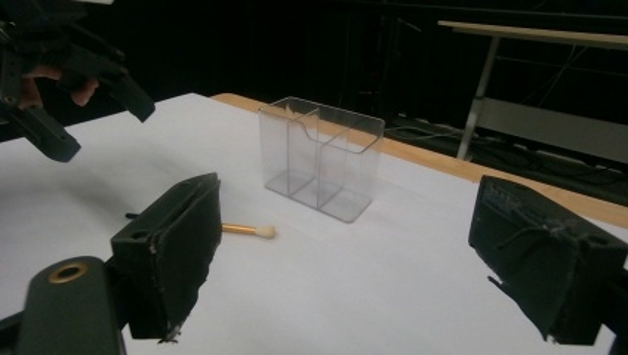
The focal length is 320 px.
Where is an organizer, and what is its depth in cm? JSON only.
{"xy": [304, 170], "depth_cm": 35.1}
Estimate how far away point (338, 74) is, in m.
1.506
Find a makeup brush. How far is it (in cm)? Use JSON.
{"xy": [264, 232], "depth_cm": 32.6}
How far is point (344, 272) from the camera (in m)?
0.290
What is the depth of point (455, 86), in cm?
201.9
